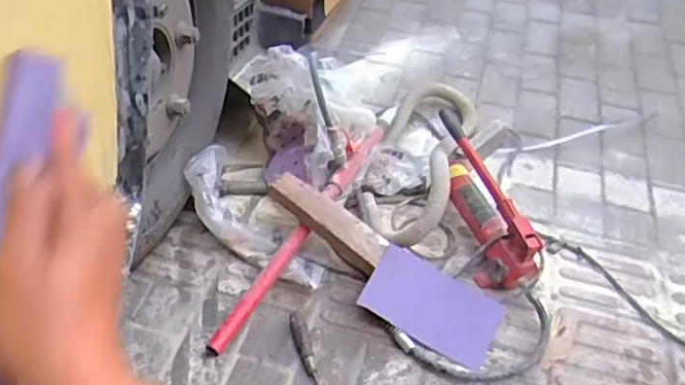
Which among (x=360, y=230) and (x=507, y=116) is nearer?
(x=360, y=230)

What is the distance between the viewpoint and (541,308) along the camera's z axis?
44.57 inches

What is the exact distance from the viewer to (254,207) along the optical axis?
51.11 inches

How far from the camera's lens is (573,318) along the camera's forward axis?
3.724ft

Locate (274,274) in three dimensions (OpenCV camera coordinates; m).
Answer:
(-0.122, 0.147, 1.112)

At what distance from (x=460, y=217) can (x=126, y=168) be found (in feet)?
2.647

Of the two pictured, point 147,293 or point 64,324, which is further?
point 147,293

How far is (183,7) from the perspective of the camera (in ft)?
3.351

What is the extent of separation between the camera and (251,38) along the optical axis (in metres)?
1.687

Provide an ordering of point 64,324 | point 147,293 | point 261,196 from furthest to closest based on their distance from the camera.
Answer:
1. point 261,196
2. point 147,293
3. point 64,324

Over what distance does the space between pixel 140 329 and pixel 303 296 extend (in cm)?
28.8

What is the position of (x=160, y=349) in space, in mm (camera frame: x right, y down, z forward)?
(-308, 265, 1033)

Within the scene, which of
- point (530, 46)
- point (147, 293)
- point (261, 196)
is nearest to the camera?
point (147, 293)

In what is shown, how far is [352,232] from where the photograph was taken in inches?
45.17

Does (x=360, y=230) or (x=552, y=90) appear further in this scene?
(x=552, y=90)

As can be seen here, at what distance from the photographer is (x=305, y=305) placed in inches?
43.38

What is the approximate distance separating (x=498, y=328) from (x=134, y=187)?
718mm

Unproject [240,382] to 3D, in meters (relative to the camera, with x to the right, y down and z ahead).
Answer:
(-0.164, 0.306, 0.993)

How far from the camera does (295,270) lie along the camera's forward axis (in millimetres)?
1137

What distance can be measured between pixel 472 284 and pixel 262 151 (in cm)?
58.2

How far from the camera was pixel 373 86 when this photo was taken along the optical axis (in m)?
1.598

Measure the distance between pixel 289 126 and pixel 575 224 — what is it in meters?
0.626

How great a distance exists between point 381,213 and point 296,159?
20.6cm
